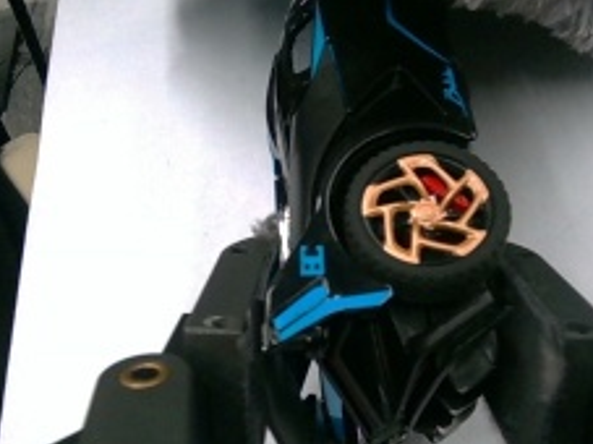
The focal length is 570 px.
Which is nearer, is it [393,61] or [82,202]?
[393,61]

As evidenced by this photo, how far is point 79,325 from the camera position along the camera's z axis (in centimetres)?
14.7

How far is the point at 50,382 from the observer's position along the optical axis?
0.14 meters

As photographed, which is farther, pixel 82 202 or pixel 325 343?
pixel 82 202

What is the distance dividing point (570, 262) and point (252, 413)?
0.316 ft

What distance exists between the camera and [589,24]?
0.454ft

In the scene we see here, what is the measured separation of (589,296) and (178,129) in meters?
0.12

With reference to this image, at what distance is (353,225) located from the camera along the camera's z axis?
75mm

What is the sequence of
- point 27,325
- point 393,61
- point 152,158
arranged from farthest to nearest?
1. point 152,158
2. point 27,325
3. point 393,61

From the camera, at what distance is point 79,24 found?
0.21 meters

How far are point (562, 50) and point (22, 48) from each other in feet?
4.47

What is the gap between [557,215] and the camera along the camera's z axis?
143 millimetres

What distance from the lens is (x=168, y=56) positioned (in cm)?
19.8

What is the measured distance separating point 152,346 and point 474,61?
0.414 ft

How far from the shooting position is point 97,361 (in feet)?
0.46

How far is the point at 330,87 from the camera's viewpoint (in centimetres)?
9.5

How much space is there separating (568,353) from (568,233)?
8.1cm

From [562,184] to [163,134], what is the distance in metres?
0.12

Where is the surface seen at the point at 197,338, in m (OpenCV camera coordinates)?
(-0.012, 0.015, 0.071)

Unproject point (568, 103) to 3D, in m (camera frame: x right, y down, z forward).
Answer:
(0.079, -0.034, 0.162)

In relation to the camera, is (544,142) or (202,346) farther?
(544,142)

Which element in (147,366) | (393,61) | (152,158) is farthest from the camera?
(152,158)

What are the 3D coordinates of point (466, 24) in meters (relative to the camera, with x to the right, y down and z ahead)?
(0.056, -0.064, 0.185)
